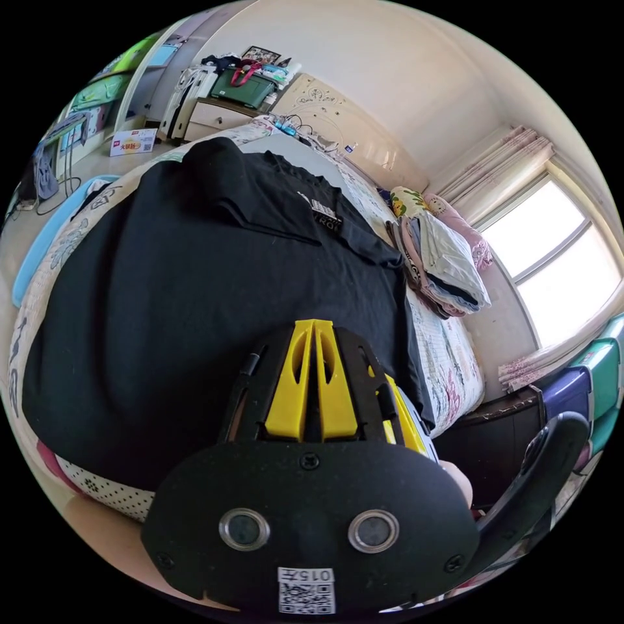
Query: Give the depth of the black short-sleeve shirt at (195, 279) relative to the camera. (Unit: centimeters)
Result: 13.7 centimeters
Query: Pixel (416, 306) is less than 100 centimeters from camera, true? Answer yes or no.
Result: yes
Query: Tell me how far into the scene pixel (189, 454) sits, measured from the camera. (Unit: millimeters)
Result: 80 millimeters
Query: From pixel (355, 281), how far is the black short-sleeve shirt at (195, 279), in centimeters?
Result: 24.0 centimeters
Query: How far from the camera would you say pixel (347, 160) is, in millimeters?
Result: 1464 millimeters
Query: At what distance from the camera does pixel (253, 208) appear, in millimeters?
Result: 217 millimeters
